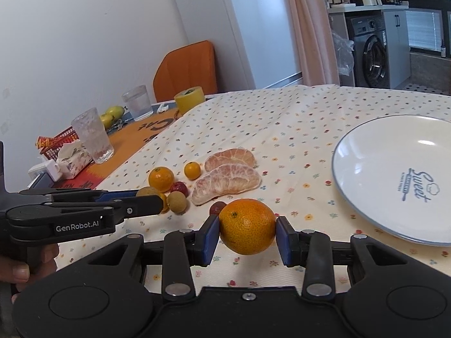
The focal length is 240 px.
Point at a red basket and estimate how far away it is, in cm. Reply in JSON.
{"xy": [69, 135], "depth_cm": 56.9}
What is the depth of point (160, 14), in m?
1.149
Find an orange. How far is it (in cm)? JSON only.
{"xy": [248, 229], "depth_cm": 13.2}
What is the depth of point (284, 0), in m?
1.001
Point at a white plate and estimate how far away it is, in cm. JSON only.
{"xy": [423, 178], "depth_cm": 21.7}
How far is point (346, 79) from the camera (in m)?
1.467
